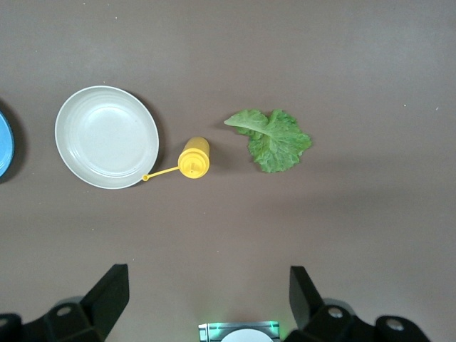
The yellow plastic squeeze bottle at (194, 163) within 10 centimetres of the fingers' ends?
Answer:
no
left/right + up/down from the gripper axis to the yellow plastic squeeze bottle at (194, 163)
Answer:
4.0 centimetres to the left and 4.4 centimetres up
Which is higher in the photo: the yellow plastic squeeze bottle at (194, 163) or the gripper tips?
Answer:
the yellow plastic squeeze bottle at (194, 163)
